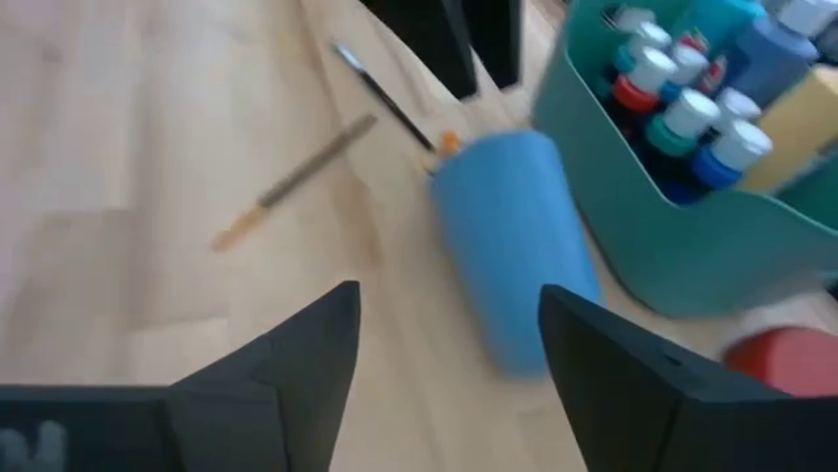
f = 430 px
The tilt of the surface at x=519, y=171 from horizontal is 24°.
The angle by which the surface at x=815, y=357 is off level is 1°.
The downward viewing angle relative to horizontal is 50°.
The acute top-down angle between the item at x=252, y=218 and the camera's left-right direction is 61°.
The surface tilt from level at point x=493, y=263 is 60°.
